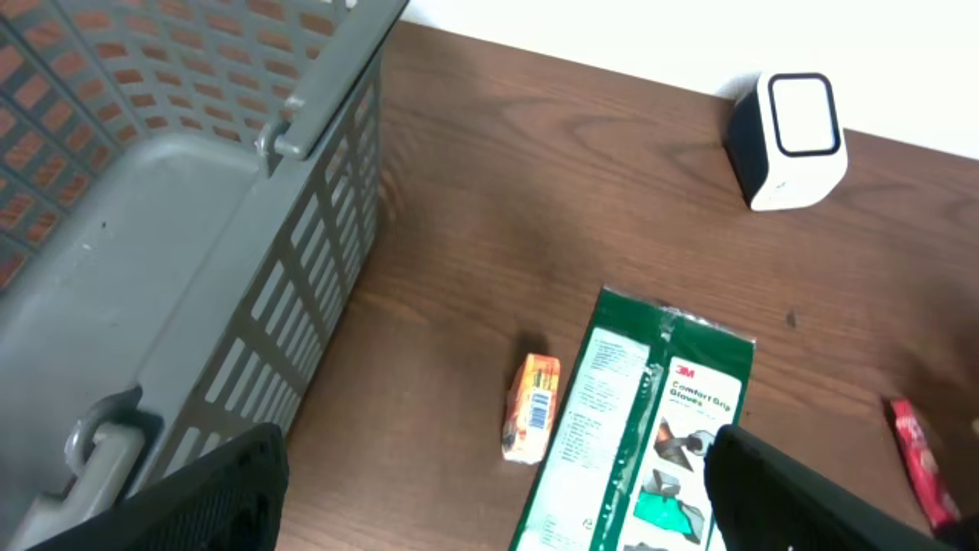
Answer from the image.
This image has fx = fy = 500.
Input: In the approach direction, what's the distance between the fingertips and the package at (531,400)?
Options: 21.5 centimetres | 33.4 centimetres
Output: 21.5 centimetres
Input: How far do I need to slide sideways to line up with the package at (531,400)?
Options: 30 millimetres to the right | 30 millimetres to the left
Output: 30 millimetres to the right
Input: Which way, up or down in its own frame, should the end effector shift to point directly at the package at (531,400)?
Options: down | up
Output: down
